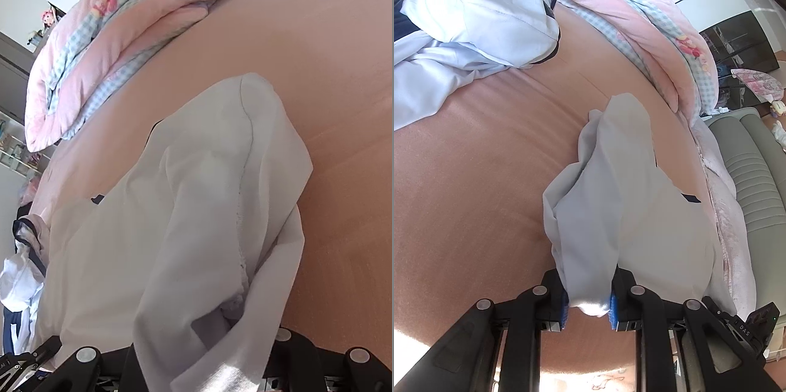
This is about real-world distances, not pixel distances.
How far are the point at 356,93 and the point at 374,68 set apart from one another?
32 mm

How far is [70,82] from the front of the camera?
2.404ft

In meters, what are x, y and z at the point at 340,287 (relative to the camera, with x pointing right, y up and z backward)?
(0.062, -0.039, -0.093)

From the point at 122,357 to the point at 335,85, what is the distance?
20.3 centimetres

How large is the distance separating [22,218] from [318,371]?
0.584 m

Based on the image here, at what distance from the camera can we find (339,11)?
0.659ft

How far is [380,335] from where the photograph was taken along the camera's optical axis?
71 mm

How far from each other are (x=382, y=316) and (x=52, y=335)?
31.0 cm

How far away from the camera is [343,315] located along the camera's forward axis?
8.6cm

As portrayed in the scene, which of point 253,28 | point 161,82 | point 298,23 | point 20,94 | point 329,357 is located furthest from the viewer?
point 20,94

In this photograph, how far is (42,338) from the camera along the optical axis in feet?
0.740

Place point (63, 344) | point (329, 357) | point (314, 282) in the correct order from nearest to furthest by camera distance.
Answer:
point (329, 357), point (314, 282), point (63, 344)

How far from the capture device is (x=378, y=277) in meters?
0.083

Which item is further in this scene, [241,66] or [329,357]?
[241,66]

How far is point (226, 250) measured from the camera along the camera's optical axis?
85 mm

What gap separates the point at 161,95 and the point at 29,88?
713mm

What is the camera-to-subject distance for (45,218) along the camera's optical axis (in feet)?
2.405

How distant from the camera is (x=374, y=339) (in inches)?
2.84

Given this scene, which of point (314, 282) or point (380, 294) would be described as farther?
point (314, 282)

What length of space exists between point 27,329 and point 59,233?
23.9 cm

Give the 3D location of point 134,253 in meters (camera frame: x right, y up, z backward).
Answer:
(-0.046, -0.041, -0.181)

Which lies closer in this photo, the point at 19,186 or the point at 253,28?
the point at 253,28

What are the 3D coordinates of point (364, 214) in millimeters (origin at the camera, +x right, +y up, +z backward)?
(78, -7, -100)
